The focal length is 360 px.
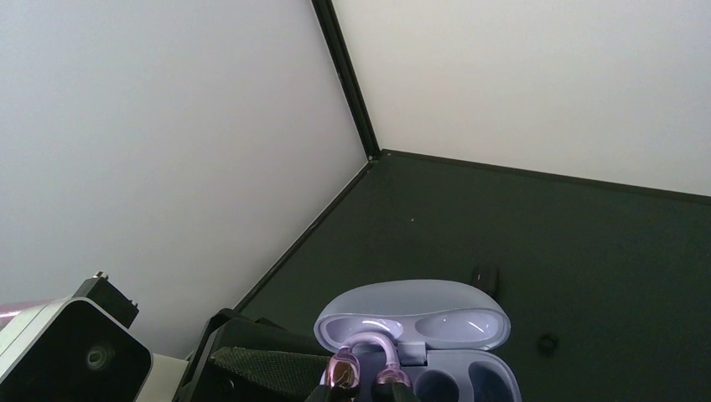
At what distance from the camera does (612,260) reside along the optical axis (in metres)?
0.526

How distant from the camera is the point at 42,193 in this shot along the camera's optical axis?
1.572ft

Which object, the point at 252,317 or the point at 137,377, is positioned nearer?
the point at 137,377

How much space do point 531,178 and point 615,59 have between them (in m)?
0.249

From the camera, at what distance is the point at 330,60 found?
81.6cm

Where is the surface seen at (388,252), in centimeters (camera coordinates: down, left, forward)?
(9.4, -6.9, 67.7)

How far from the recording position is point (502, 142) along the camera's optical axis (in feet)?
2.352

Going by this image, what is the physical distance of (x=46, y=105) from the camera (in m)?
0.465

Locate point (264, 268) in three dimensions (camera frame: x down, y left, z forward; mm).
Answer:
(144, 188, 786)

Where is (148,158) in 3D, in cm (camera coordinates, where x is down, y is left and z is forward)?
(-6.9, 31.9, 56.9)

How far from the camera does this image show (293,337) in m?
0.146

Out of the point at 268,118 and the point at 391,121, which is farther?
the point at 391,121

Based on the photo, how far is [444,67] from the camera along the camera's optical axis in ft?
2.235

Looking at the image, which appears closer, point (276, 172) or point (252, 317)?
point (252, 317)

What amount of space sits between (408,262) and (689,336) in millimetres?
374

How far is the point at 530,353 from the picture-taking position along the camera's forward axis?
469 millimetres

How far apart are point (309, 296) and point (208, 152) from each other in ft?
1.033

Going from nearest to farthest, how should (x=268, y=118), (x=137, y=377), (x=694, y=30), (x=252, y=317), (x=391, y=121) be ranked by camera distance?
(x=137, y=377) < (x=694, y=30) < (x=252, y=317) < (x=268, y=118) < (x=391, y=121)

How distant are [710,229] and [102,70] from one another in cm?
89.0

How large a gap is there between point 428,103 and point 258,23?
367mm

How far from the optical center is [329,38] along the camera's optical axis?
30.80 inches

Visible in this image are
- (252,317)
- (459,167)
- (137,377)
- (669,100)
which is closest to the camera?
(137,377)

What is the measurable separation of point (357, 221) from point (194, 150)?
345 mm
